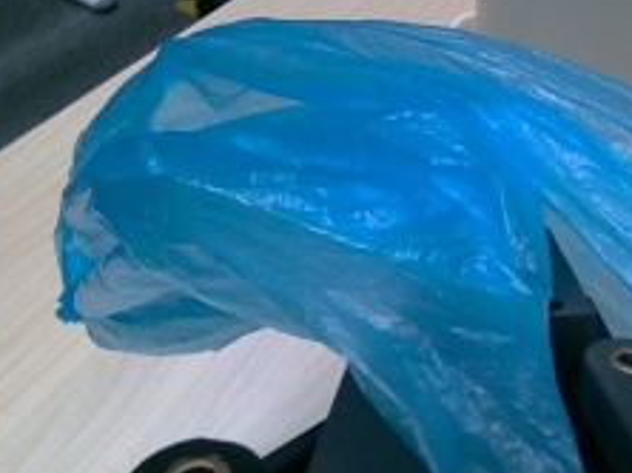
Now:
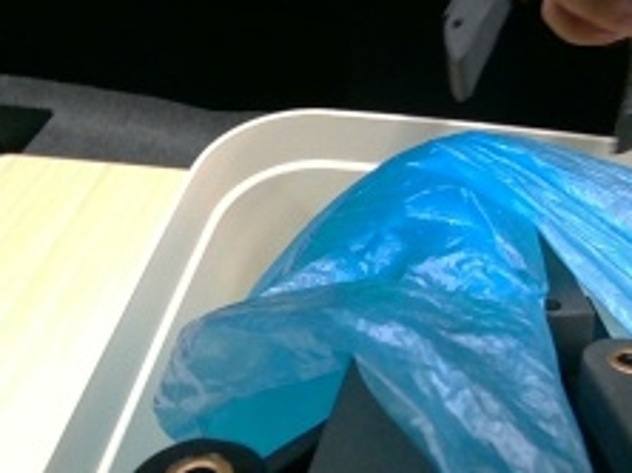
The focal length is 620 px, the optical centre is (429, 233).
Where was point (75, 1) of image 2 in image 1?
out of view
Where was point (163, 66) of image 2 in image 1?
out of view
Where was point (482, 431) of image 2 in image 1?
moved
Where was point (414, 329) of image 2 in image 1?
moved
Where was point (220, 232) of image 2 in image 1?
out of view
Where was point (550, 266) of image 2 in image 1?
moved
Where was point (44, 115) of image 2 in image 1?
out of view
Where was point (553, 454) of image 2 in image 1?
moved
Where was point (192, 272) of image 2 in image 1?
out of view
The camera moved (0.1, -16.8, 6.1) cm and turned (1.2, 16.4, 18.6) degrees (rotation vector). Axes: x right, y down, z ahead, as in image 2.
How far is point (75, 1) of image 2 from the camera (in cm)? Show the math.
Same point in image 1: out of view, so can't triangulate
Depth by eye ≈ 134.9 cm
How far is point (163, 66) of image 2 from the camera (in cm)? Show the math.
Same point in image 1: out of view, so can't triangulate
Depth by eye ≈ 144.4 cm
